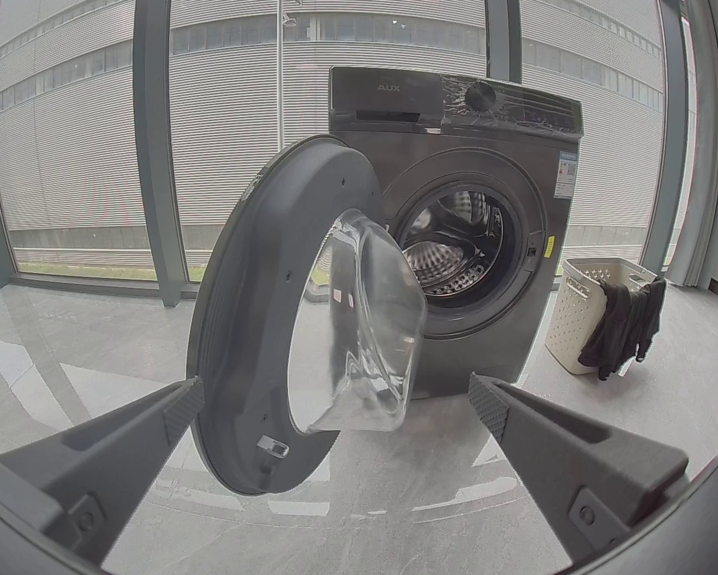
Question: Distance of pixel (542, 362) from the lens (cm)? A rough figure will do. Leave out the unit.
Answer: 97

Question: Need depth of pixel (119, 26) from the camera. Use cm. A rough figure will do. Leave out the unit.
Answer: 63

Question: Between pixel (186, 100) and pixel (431, 492), which is nearer the lens?
Answer: pixel (431, 492)

